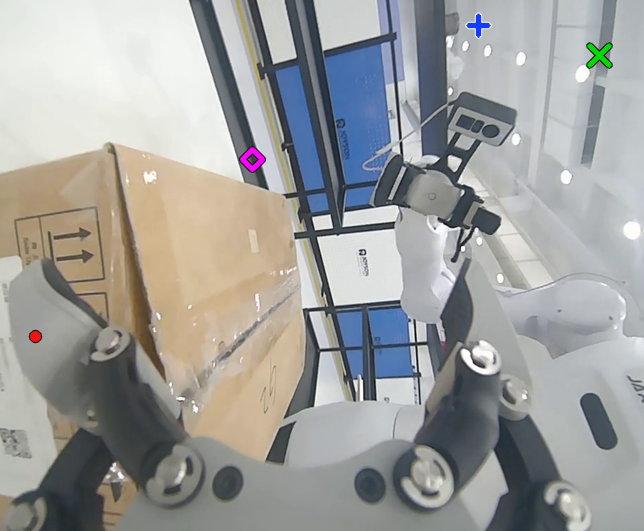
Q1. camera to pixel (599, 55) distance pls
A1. Around 360 centimeters

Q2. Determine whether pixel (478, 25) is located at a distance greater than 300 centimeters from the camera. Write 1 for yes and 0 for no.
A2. 1

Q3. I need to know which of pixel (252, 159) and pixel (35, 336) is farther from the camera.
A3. Pixel (252, 159)

